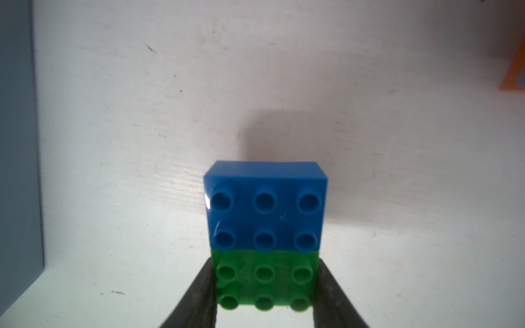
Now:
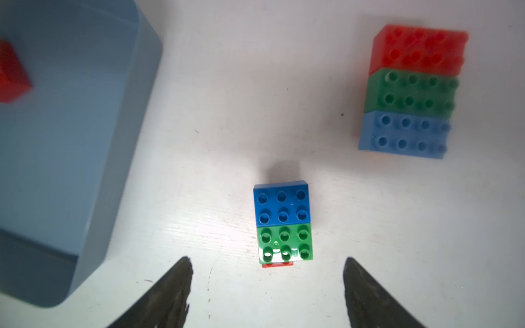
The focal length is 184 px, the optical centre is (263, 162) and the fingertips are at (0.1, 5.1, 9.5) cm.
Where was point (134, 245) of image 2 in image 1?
[83, 249]
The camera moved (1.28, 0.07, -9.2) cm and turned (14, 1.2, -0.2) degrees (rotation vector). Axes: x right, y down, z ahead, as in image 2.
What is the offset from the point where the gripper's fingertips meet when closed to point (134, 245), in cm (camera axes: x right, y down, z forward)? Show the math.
Same point in image 1: (83, 249)
Lens distortion: small
With the camera's turn undone = (83, 249) rotated by (-14, -1.2, 0.2) degrees = (43, 315)
Disparity in x = 43 - 134 = -91 px
Pixels from centre = 43 - 263 = -220 px
Depth = (focal length * move right - pixels from centre * move ahead) / disparity = (184 * 1.28 - (-220) * (-9.2)) / (-91) = (235.52 - 2024) / (-91) = -1788.48 / (-91) = 19.7 cm
Right of the camera ≈ -13.9 cm
Down from the camera ≈ 8.2 cm
From the fingertips = (right, down, depth) - fingertips = (-13.9, 8.2, 19.7) - (0.1, 5.1, 9.5) = (-14.0, 3.1, 10.2) cm
Would the fingertips close on that exact spot? no
